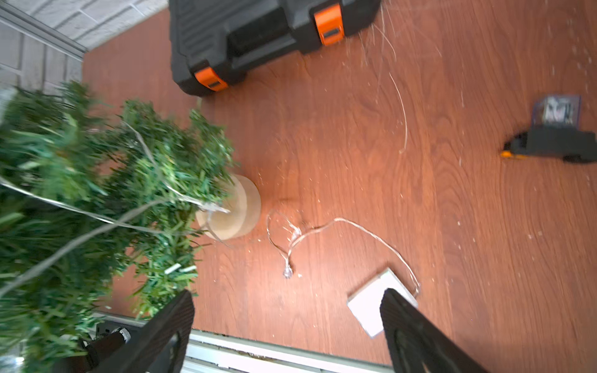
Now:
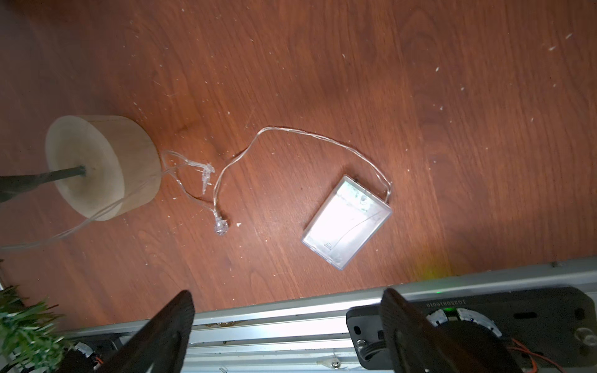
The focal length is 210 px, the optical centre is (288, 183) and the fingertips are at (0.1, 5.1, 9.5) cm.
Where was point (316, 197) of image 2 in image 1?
[363, 275]
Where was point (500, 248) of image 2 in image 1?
[497, 364]
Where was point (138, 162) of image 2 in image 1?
[252, 210]
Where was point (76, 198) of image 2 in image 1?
[206, 219]
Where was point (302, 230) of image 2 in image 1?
[346, 297]
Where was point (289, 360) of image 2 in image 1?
out of view
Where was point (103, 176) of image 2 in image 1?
[232, 213]
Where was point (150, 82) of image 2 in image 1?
[274, 166]
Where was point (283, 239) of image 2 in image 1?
[330, 299]
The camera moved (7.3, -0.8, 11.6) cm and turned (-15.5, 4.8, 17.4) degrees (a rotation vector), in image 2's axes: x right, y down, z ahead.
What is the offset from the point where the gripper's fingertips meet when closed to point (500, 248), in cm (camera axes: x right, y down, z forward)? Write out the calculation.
Same point in image 1: (497, 364)
Lens distortion: small
Corrected for the turn = (497, 364) rotated by (15.5, -4.8, -17.4) degrees = (469, 223)
Shift in x = 469 − 500 = -31 px
Pixels from centre = 469 − 288 = 181 px
Depth = (focal length × move right − pixels from centre × move ahead) ÷ shift = (210 × 7.3 − 181 × 11.6) ÷ (-31) = (1533 − 2099.6) ÷ (-31) = -566.6 ÷ (-31) = 18.3 cm
Right of the camera ≈ 18.6 cm
Down from the camera ≈ 5.3 cm
From the fingertips = (right, down, depth) − fingertips = (18.6, 5.3, 18.3) − (0.1, 5.1, 9.5) = (18.5, 0.2, 8.8) cm
Between the fingers? no
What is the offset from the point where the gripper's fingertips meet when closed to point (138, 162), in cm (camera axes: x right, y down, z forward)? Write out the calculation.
Same point in image 1: (252, 210)
Lens distortion: small
Corrected for the turn = (252, 210) rotated by (15.5, -4.8, -17.4) degrees = (235, 166)
Shift in x = 235 − 138 = 97 px
Pixels from centre = 235 − 288 = -53 px
Depth = (focal length × move right − pixels from centre × move ahead) ÷ shift = (210 × 7.3 − (-53) × 11.6) ÷ 97 = (1533 − (-614.8)) ÷ 97 = 2147.8 ÷ 97 = 22.1 cm
Right of the camera ≈ -15.7 cm
Down from the camera ≈ -2.0 cm
From the fingertips = (right, down, depth) − fingertips = (-15.7, -2.0, 22.1) − (0.1, 5.1, 9.5) = (-15.8, -7.1, 12.6) cm
Between the fingers? no
